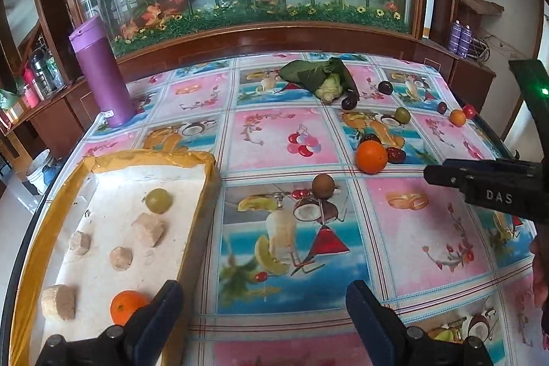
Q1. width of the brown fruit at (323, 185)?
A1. Close to 23 millimeters.

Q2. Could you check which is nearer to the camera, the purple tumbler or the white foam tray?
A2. That would be the white foam tray.

